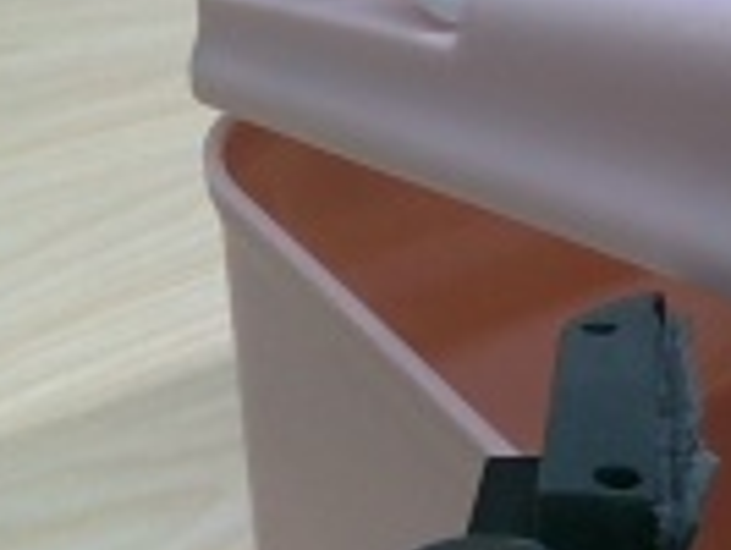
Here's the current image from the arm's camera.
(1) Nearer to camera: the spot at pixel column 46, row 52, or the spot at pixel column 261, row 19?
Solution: The spot at pixel column 261, row 19 is closest.
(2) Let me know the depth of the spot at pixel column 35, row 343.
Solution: Approximately 14.0 in.
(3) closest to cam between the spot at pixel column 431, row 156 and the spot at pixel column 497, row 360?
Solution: The spot at pixel column 431, row 156 sits closer.
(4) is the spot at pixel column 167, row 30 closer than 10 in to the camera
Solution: no
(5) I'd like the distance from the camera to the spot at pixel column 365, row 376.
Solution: The camera is 6.6 in from the spot at pixel column 365, row 376.
